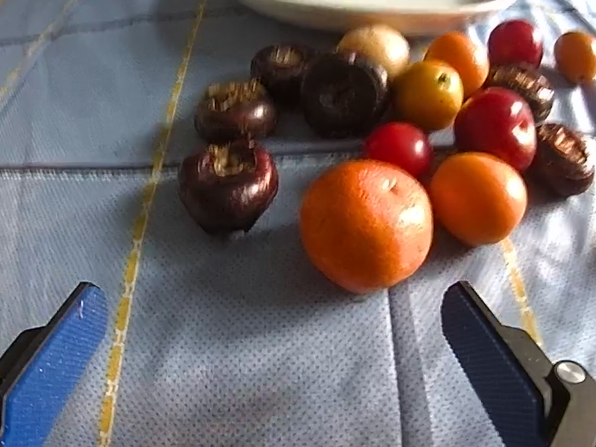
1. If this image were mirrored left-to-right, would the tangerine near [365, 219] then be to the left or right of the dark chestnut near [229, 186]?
left
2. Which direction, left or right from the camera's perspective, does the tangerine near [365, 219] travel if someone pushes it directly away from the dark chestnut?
right
